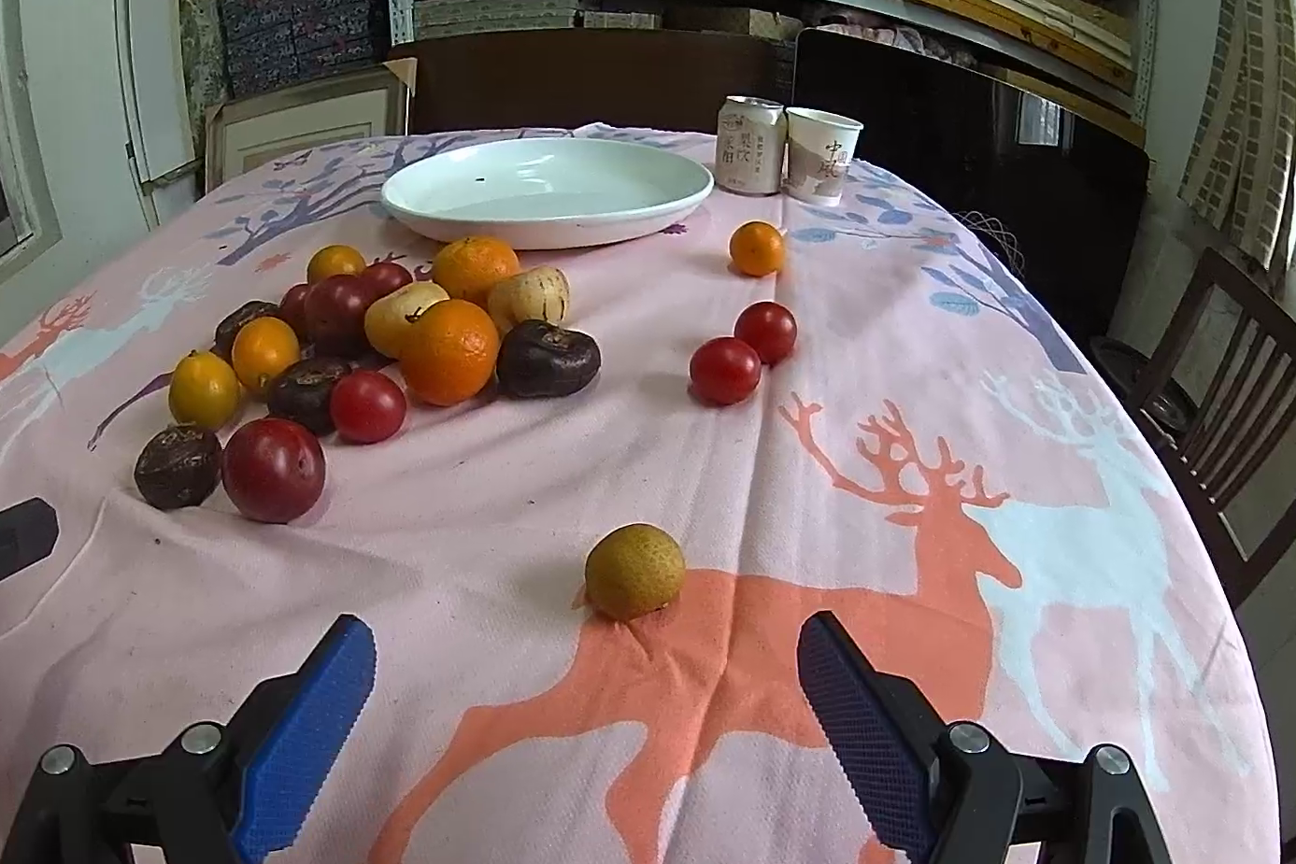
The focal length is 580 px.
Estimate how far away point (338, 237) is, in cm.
40.0
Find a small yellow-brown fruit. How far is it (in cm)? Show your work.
Pixel: (635, 571)
Edges: (583, 593), (681, 550)
Span in the image = √((681 - 583)² + (593 - 550)²) = 107 px
Physical span ≈ 3.1 cm
Depth = focal length · physical span / span in the image = 580 · 3.1 / 107 = 16.8 cm
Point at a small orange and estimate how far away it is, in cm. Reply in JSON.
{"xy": [757, 247], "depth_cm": 33.0}
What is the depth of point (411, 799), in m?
0.12
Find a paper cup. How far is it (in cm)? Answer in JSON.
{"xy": [819, 153], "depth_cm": 42.9}
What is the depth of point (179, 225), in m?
0.47
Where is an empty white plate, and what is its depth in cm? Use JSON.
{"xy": [547, 191], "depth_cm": 46.4}
